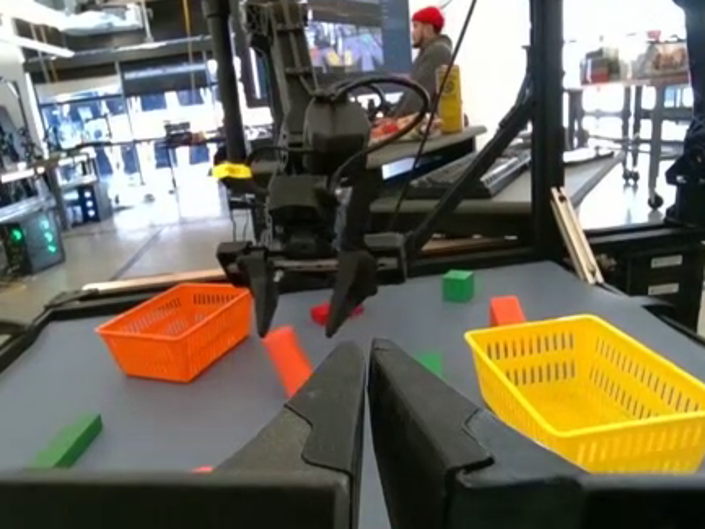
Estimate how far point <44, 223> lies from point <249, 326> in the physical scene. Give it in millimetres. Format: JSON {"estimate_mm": 4302}
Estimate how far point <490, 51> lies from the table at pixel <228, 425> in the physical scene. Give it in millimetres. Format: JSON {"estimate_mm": 3331}
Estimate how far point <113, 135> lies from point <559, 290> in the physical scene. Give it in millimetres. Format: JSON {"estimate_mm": 4764}
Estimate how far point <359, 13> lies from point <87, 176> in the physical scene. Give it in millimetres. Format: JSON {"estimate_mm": 3985}
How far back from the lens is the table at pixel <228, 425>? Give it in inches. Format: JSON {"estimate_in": 17.3}
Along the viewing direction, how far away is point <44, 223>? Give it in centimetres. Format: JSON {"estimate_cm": 417.4}
